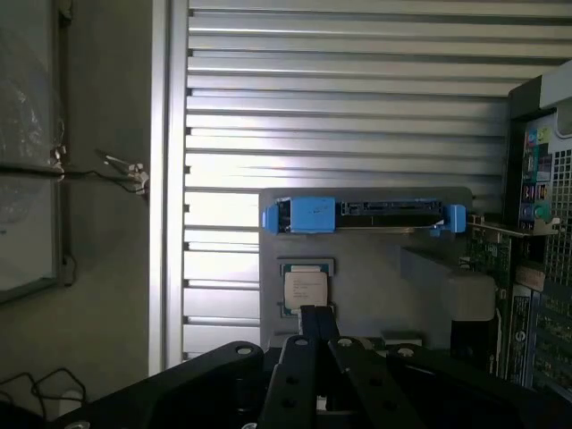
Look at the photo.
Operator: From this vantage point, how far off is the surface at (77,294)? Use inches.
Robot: 47.7 in.
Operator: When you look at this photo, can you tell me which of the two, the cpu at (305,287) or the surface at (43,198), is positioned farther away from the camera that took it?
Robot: The surface at (43,198).
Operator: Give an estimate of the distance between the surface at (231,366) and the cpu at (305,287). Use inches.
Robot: 10.0 in.
